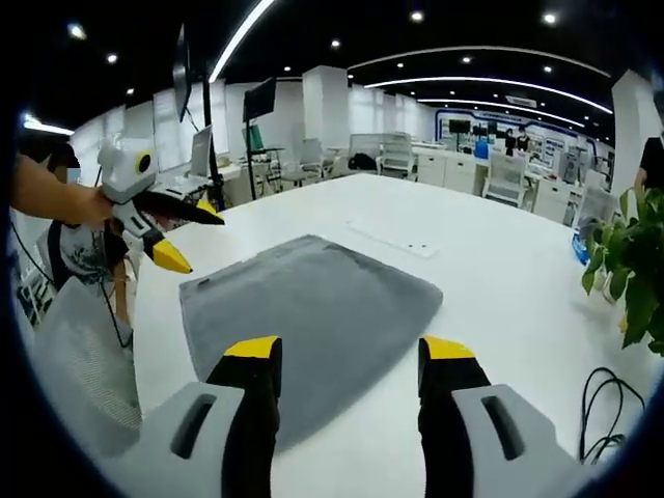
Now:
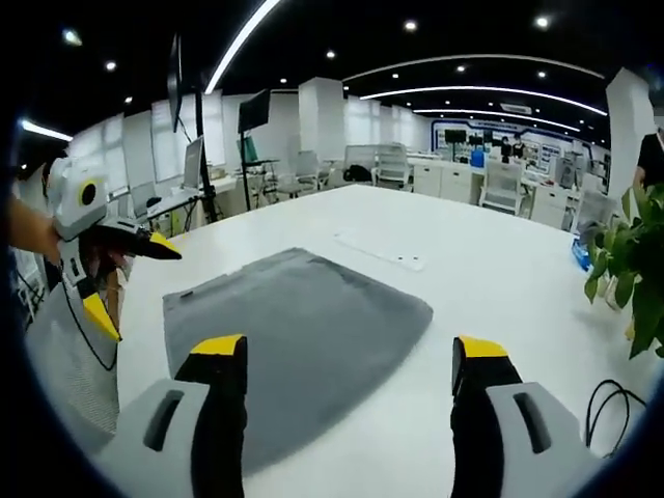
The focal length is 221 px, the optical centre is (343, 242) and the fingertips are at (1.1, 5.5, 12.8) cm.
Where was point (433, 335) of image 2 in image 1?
[443, 318]
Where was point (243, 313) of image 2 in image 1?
[262, 299]
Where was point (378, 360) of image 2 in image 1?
[391, 342]
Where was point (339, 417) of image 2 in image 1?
[353, 399]
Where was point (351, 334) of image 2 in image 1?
[367, 317]
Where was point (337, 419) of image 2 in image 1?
[351, 402]
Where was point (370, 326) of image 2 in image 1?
[385, 309]
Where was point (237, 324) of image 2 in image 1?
[256, 309]
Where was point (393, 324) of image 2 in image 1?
[406, 307]
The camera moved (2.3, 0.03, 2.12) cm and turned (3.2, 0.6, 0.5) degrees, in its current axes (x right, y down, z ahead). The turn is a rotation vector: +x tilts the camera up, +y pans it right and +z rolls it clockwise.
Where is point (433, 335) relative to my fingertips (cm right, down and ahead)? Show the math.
Match in image 1: (443, 318)
Lens distortion: too large to triangulate
Depth: about 26.2 cm
Right of the camera: about 12.3 cm
Down from the camera: about 12.6 cm
Offset = (right, down, depth) - fingertips = (12.3, 12.6, 26.2) - (1.1, 5.5, 12.8) = (11.2, 7.1, 13.4) cm
Would closing now pinch that exact spot? no
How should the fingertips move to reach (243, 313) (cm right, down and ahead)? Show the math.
Match in image 1: (262, 299)
Lens distortion: too large to triangulate
Depth: about 31.8 cm
Right of the camera: about -16.2 cm
Down from the camera: about 11.6 cm
Offset = (right, down, depth) - fingertips = (-16.2, 11.6, 31.8) - (1.1, 5.5, 12.8) = (-17.3, 6.1, 19.0) cm
Would closing now pinch that exact spot? no
